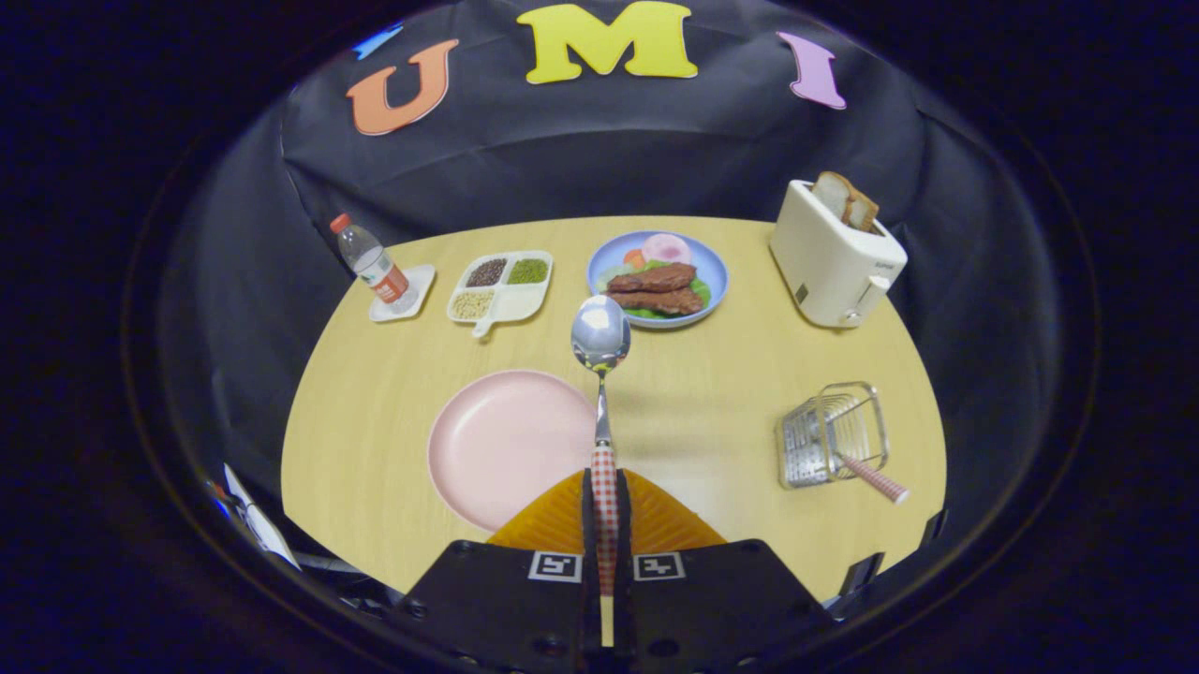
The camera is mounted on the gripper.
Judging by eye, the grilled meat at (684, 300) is 0.367 meters from the camera.
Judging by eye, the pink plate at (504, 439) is 0.301 meters from the camera.
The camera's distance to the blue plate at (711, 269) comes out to 0.432 meters.
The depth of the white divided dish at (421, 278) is 0.483 meters.
